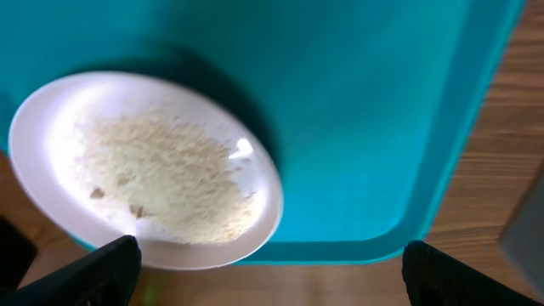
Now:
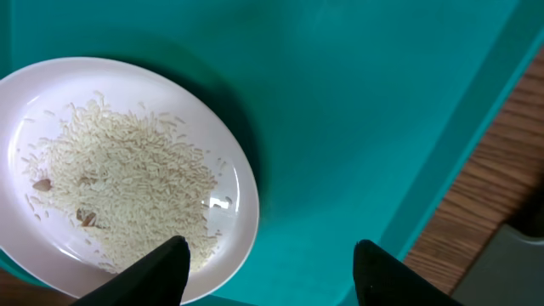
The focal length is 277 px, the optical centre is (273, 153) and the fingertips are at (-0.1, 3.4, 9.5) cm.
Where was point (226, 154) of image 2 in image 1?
[224, 122]
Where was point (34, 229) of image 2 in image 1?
[111, 227]
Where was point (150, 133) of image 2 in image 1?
[148, 125]
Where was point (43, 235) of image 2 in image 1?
[120, 229]
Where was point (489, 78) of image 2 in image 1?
out of view
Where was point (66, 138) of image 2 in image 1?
[89, 153]
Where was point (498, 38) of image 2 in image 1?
out of view
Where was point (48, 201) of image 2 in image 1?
[107, 205]
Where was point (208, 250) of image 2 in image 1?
[251, 208]
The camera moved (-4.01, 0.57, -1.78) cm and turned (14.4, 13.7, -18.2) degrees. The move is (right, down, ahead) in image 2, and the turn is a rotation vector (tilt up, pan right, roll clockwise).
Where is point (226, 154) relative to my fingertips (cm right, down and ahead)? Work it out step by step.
Same point in image 1: (224, 122)
Lens distortion: small
Without the rotation = (224, 122) rotated by (-14.4, -13.7, 18.2) degrees = (154, 166)
Disparity in x = 154 - 226 = -72 px
Pixels from centre = 154 - 273 = -119 px
Depth = (focal length * move right - pixels from centre * move ahead) / disparity = (277 * (-4.01) - (-119) * (-1.78)) / (-72) = (-1110.77 - 211.82) / (-72) = -1322.59 / (-72) = 18.4 cm
Right of the camera = (x - centre x) * depth / focal length = (226 - 273) * 18.4 / 277 = -3.1 cm
Down from the camera = (y - centre y) * depth / focal length = (154 - 153) * 18.4 / 277 = 0.1 cm
From the fingertips = (right, down, depth) - fingertips = (-3.1, 0.1, 18.4) - (-0.1, 3.4, 9.5) = (-3.0, -3.3, 8.9) cm
Would the fingertips close on that exact spot? no
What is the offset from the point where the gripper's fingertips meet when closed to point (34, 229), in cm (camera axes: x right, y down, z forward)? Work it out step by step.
Same point in image 1: (111, 227)
Lens distortion: small
Without the rotation = (111, 227) rotated by (-14.4, -13.7, 18.2) degrees = (-51, 246)
Disparity in x = -51 - 34 = -85 px
Pixels from centre = -51 - 273 = -324 px
Depth = (focal length * move right - pixels from centre * move ahead) / disparity = (277 * (-4.01) - (-324) * (-1.78)) / (-85) = (-1110.77 - 576.72) / (-85) = -1687.49 / (-85) = 19.9 cm
Right of the camera: about -17.4 cm
Down from the camera: about 5.6 cm
From the fingertips = (right, down, depth) - fingertips = (-17.4, 5.6, 19.9) - (-0.1, 3.4, 9.5) = (-17.3, 2.2, 10.4) cm
Would the fingertips close on that exact spot? no
